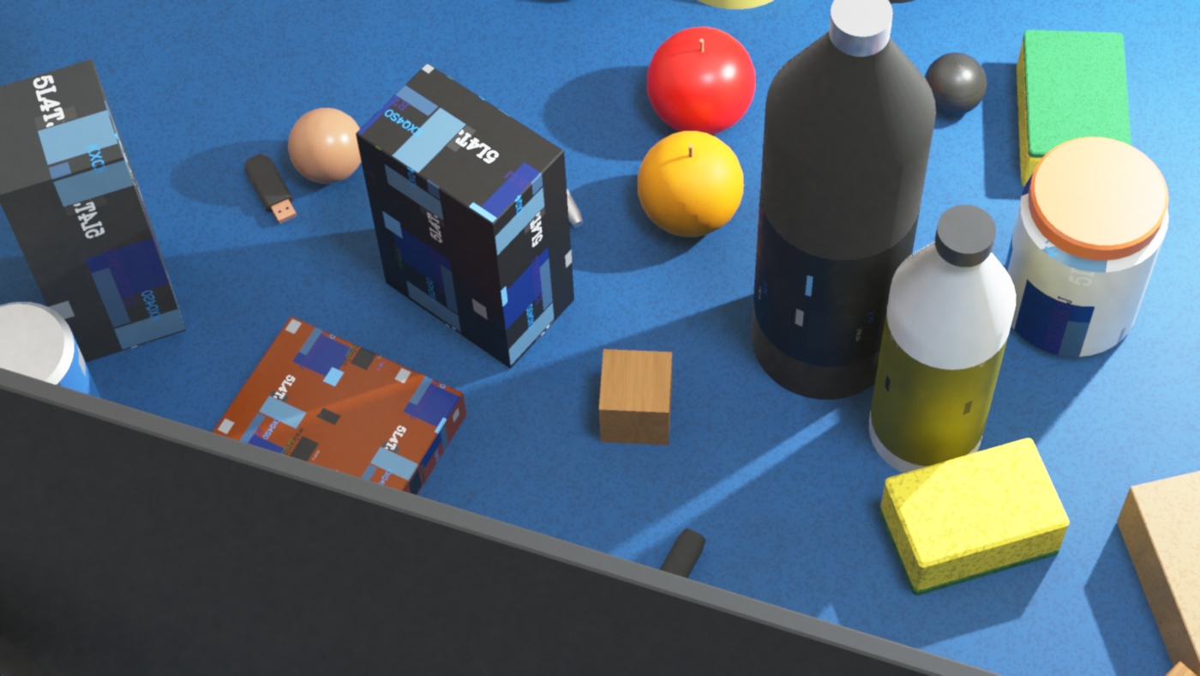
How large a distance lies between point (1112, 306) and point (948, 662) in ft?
1.893

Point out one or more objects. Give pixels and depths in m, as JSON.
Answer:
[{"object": "bottle", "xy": [837, 202], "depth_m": 1.166}, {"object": "ball", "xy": [325, 146], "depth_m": 1.398}]

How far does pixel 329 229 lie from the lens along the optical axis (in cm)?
141.8

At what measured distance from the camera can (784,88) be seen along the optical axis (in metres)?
1.155

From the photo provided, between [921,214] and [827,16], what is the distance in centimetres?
16.6

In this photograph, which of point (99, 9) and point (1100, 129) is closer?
point (1100, 129)

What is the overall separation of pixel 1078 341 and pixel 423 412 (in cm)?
38.9

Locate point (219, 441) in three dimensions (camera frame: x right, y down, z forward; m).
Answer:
(-0.138, 0.038, 0.822)

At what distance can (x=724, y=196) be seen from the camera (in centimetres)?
136.8

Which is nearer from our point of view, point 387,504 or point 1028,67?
point 387,504

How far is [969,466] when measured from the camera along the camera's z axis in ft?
4.185

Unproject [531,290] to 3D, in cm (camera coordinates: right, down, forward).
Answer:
(-4.0, -2.8, 132.2)

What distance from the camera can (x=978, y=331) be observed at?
118.5 cm

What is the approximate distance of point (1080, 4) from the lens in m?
1.493

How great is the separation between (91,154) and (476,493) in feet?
0.968

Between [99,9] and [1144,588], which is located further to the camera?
[99,9]

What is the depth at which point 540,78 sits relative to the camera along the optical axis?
1.474 metres

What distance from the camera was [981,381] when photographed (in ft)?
4.036
